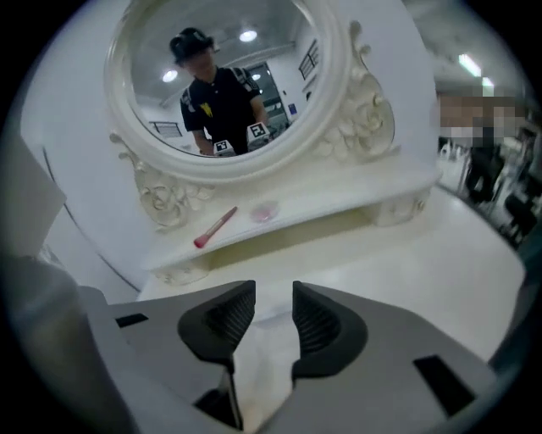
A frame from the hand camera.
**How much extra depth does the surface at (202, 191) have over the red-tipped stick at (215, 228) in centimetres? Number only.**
4.3

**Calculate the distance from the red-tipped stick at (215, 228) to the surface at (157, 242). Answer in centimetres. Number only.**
27.1

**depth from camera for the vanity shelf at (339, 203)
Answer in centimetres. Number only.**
17.5

